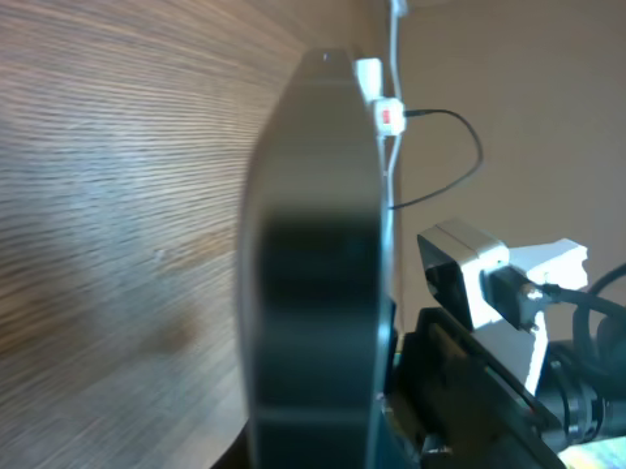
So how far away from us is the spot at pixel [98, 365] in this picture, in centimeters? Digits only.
17
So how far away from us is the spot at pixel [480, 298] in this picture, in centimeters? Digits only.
19
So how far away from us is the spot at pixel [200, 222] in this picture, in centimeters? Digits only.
23
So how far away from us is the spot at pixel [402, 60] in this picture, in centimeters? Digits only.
90
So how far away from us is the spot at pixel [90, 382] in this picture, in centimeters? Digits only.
16
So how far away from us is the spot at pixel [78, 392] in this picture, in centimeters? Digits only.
16
